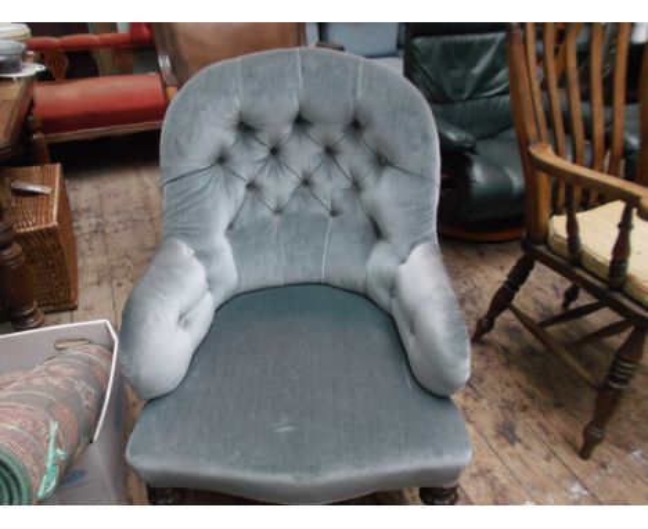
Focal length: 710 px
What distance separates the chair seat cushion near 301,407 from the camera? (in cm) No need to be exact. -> About 129 centimeters from the camera.
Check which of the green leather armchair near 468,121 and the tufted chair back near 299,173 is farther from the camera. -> The green leather armchair, I'd say.
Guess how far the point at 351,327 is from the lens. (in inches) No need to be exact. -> 57 inches.
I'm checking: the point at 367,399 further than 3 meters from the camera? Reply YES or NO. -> NO.
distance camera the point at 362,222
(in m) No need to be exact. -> I'd say 1.54 meters.
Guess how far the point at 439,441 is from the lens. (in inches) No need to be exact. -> It's about 49 inches away.
